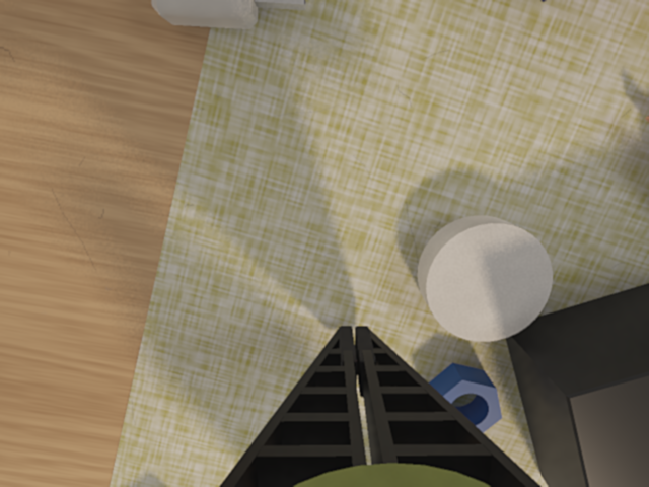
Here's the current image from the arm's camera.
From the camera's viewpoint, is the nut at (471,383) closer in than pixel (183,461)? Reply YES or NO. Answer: YES.
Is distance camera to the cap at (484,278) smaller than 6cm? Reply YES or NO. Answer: NO.
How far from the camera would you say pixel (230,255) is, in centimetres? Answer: 16.6cm.
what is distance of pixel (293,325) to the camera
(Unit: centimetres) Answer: 17.4cm.
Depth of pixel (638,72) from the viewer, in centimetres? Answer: 14.8cm.
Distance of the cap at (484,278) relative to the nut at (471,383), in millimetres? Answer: 46mm.
